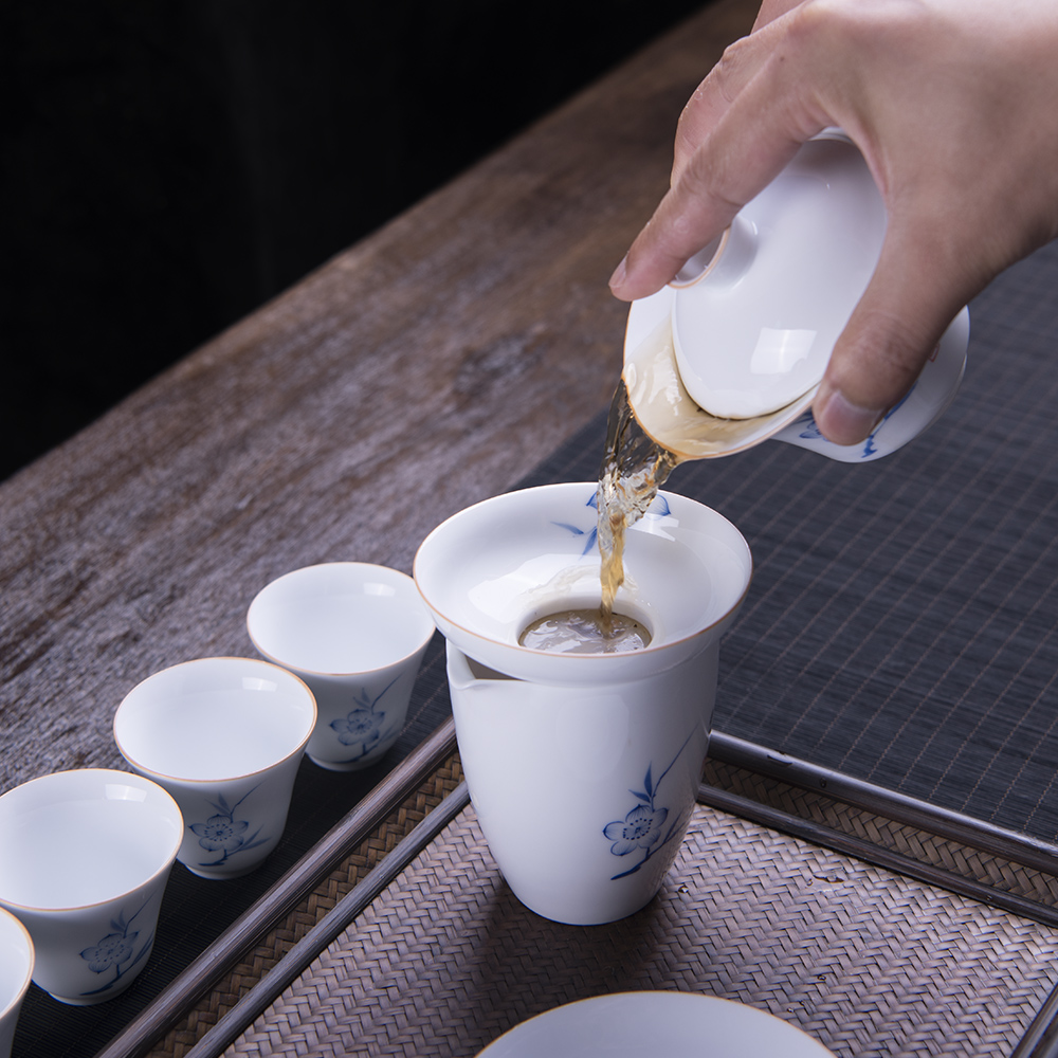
Q1. Please tell me the depth of the gaiwan lid as seen from the camera. Round it.
A1. 0.48 metres

Q2. how big is the gaiwan lid lengthwise
Round it.
A2. 0.08 metres

